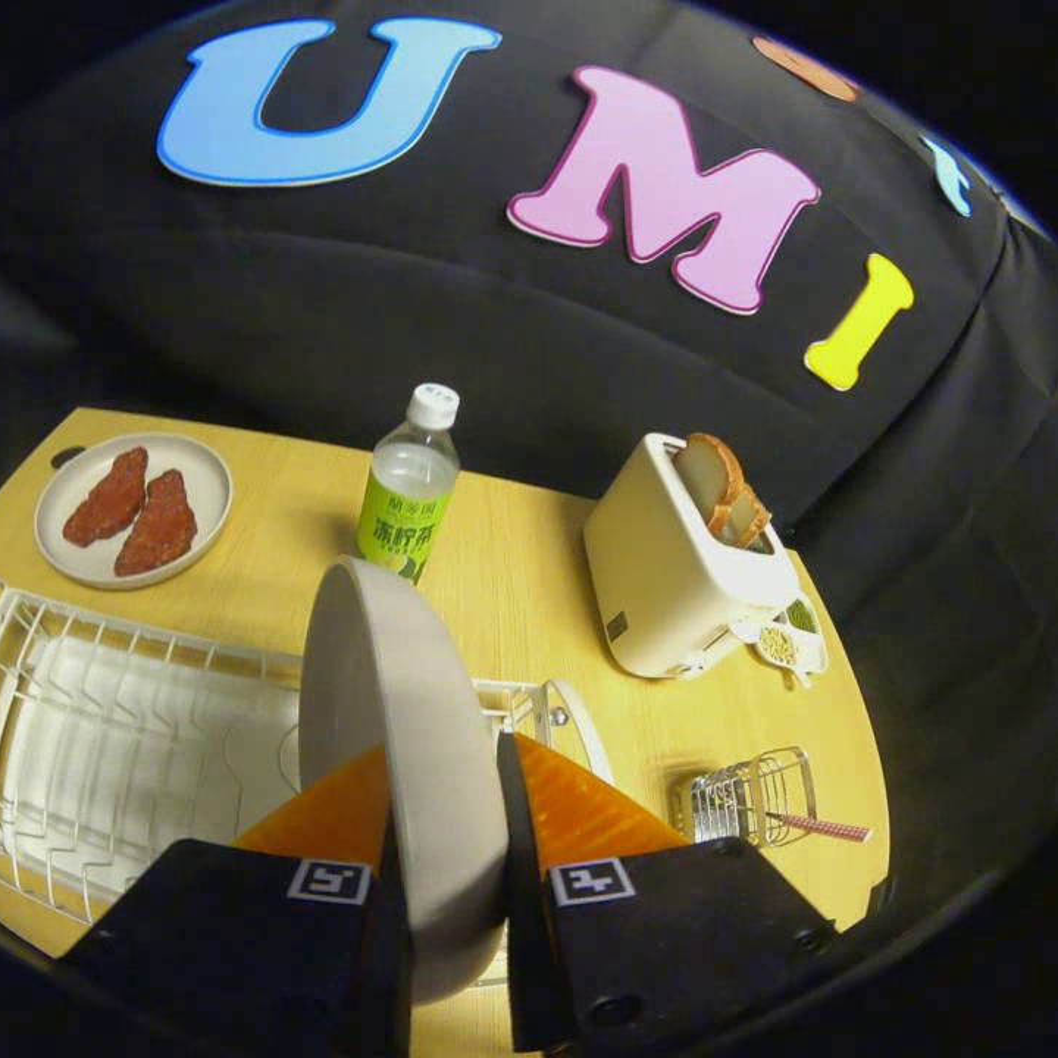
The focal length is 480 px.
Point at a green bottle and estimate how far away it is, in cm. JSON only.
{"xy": [413, 460], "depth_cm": 30.2}
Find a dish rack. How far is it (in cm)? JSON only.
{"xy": [119, 751], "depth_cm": 23.0}
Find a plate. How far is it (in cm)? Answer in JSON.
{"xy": [178, 453], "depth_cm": 42.2}
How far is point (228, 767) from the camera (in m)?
0.26
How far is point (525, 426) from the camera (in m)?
0.60
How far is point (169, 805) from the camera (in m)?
0.22
